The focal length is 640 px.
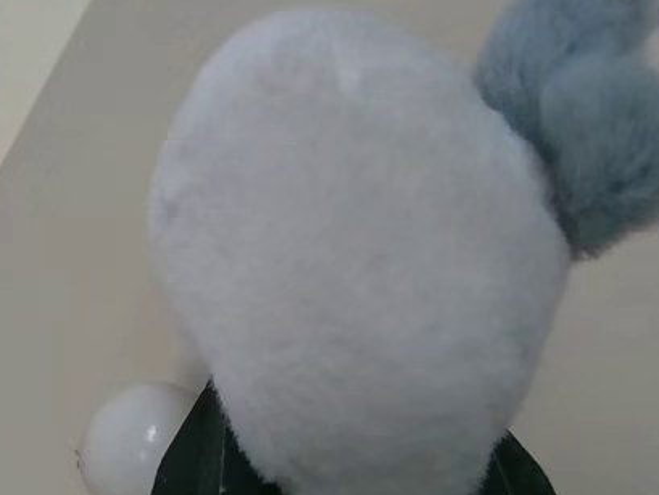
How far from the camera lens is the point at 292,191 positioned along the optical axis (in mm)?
63

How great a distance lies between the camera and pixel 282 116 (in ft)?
0.214

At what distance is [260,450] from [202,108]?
3.7 centimetres

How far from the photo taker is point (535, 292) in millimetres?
64

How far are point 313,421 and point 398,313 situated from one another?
1.3 centimetres

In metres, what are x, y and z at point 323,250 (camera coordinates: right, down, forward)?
(-0.001, 0.000, 0.061)

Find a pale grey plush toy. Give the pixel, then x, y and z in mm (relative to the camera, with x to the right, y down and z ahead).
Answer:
[360,297], at (3, 5, 59)

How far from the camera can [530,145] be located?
0.070 metres

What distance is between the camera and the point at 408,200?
0.063 m

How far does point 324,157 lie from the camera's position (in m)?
0.064

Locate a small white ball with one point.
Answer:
[129, 449]

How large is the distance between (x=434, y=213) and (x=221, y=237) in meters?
0.021

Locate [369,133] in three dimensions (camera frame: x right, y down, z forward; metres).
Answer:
(0.004, -0.011, 0.064)

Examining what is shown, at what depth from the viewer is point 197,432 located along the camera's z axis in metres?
0.069

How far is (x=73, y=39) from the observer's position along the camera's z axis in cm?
37.0
